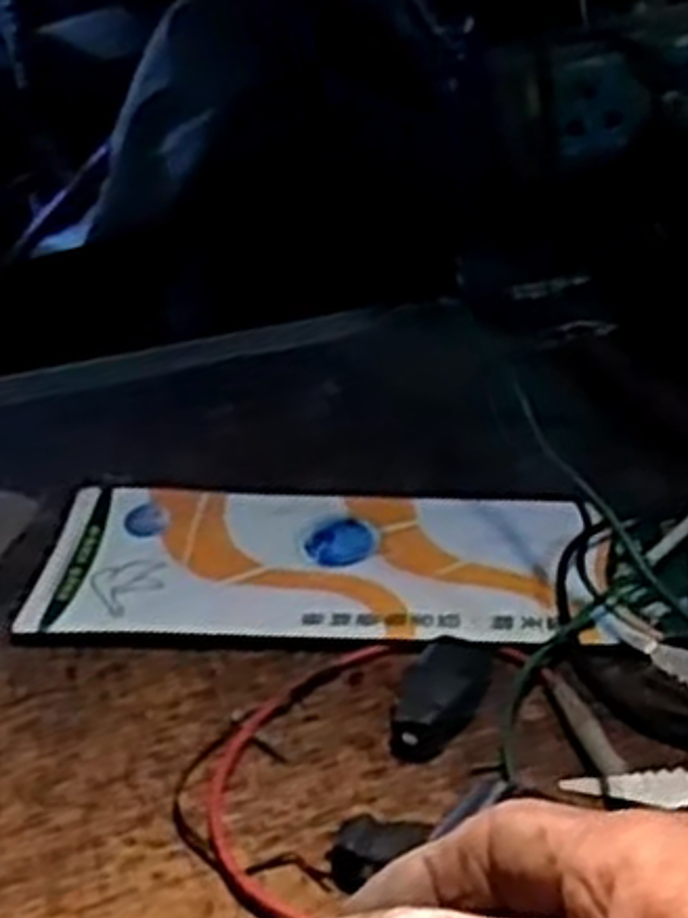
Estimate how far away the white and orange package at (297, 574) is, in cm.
51.7
